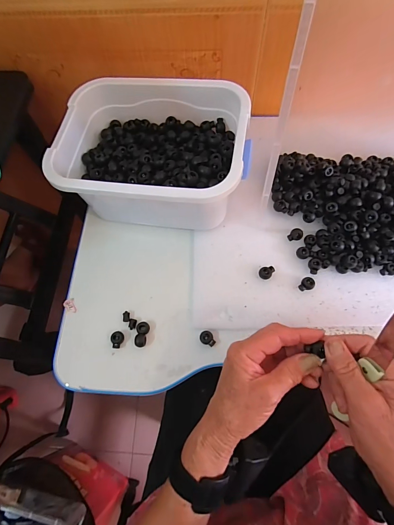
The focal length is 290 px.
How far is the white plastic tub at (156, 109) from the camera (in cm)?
41.7
